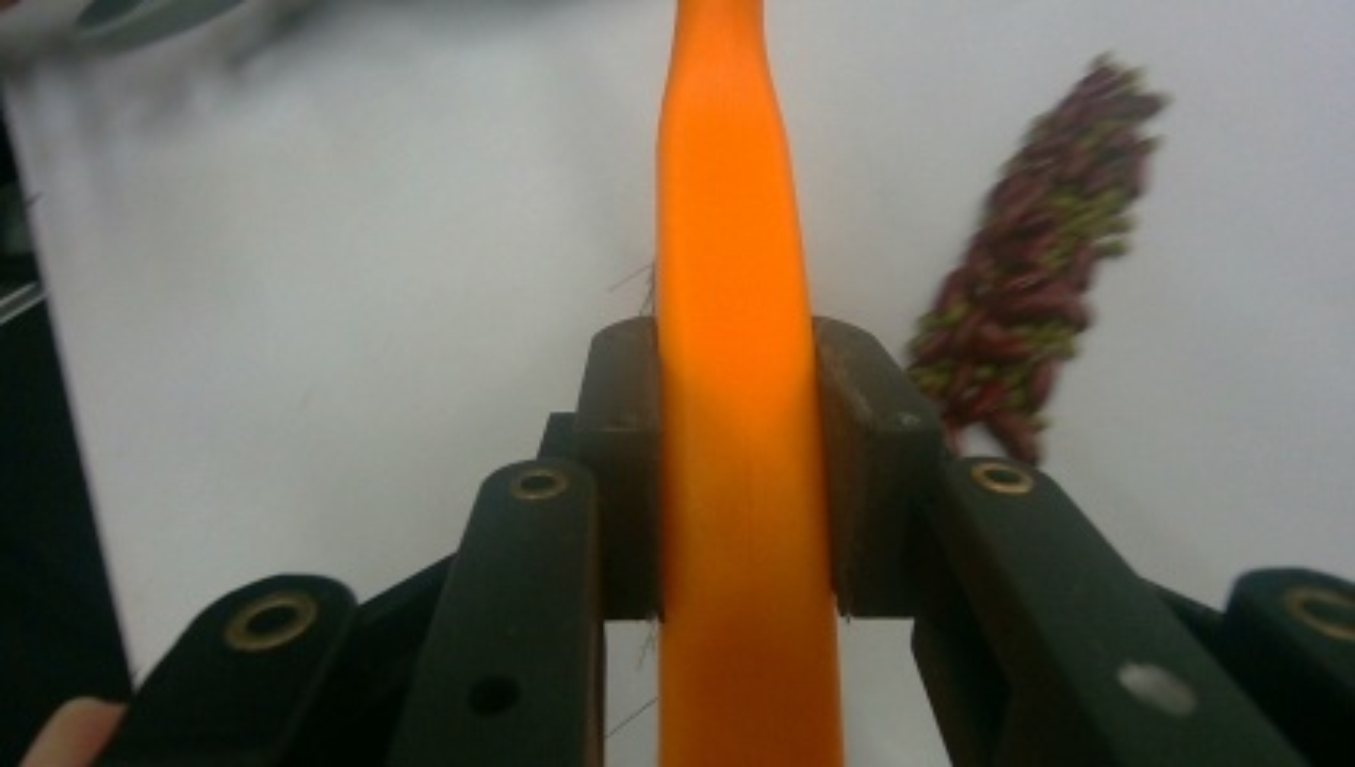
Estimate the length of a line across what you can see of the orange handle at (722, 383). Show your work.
True size ≈ 2.0 cm
Edges: (663, 384), (813, 383)
Apparent size = √((813 − 663)² + (384 − 383)²) = 150 px
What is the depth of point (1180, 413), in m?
0.170
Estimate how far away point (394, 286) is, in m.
0.222
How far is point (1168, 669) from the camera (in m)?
0.049
